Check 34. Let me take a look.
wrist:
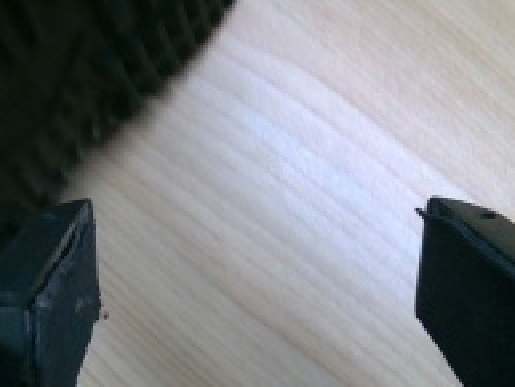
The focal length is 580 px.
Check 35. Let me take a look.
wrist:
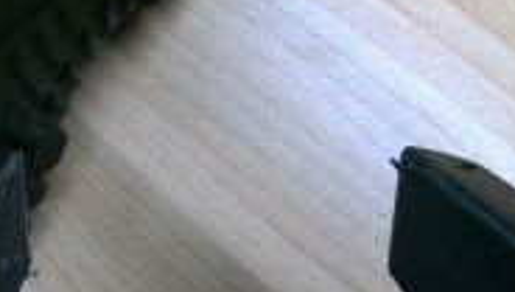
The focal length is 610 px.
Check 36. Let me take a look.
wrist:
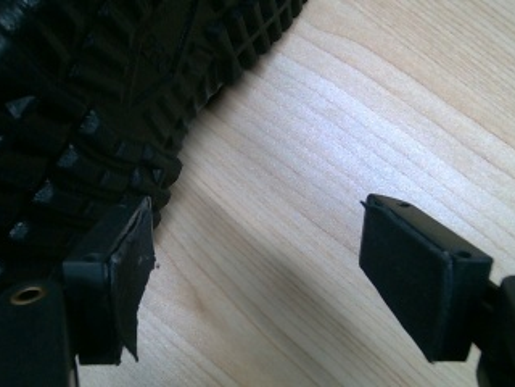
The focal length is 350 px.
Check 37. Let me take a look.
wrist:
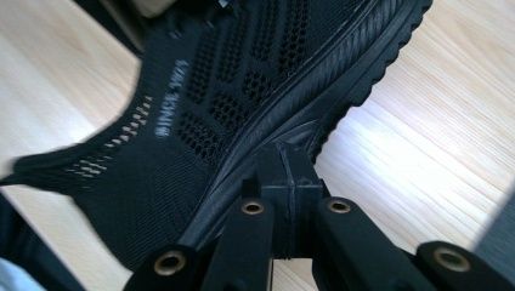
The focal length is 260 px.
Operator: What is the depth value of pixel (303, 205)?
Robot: Around 7.9 centimetres
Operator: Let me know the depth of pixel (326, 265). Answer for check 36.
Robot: Around 13.9 centimetres
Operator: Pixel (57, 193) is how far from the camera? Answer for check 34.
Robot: Around 15.2 centimetres
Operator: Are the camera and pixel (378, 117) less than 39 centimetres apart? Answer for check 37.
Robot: Yes
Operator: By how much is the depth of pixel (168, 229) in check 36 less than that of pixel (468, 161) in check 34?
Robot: 5.9 centimetres
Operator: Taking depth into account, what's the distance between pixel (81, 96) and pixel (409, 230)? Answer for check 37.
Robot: Around 27.8 centimetres
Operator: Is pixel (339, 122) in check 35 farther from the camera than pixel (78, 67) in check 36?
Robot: Yes
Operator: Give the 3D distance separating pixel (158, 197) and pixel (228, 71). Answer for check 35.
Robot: Around 3.6 centimetres
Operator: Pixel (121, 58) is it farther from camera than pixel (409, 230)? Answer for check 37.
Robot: Yes
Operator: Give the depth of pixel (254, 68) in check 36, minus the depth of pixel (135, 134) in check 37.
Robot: -5.2 centimetres
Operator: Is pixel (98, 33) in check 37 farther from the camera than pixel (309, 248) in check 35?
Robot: Yes
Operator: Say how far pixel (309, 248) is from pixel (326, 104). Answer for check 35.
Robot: Around 3.5 centimetres
